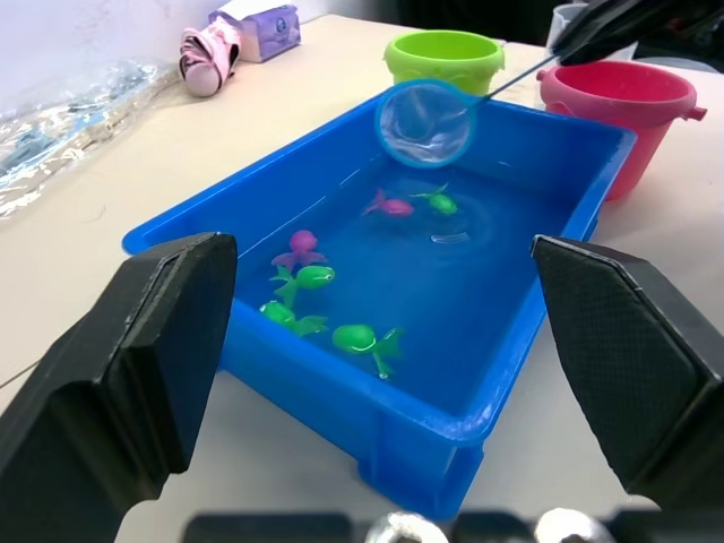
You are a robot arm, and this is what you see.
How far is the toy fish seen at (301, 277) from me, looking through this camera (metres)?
I'd estimate 0.277m.
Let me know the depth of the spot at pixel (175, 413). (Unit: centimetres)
The camera is 6.4cm from the spot at pixel (175, 413).
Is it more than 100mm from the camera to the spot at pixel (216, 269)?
Nope.
